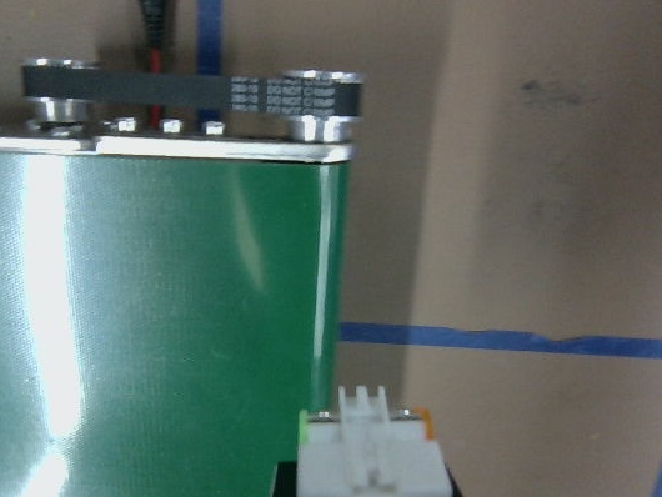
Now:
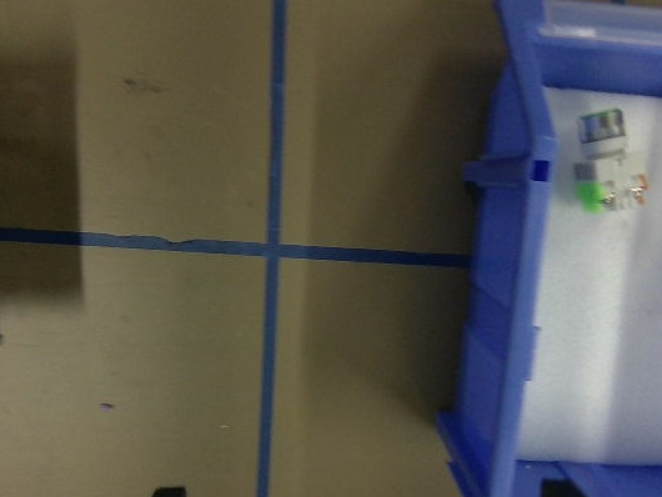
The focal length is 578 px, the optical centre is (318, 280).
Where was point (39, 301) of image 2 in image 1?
hidden
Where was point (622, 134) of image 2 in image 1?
out of view
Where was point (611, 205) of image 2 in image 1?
out of view
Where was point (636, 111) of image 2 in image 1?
out of view
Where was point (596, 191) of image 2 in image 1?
out of view
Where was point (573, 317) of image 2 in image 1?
out of view
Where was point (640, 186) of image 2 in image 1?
out of view
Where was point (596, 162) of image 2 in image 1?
out of view
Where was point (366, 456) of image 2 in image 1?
out of view
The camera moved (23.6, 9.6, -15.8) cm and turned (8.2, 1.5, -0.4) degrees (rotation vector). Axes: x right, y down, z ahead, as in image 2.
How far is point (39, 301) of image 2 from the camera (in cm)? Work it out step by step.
In image 1: hidden, so can't triangulate
Estimated depth ≈ 42.9 cm
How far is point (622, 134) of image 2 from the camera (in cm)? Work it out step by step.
In image 1: out of view, so can't triangulate
Estimated depth ≈ 40.2 cm
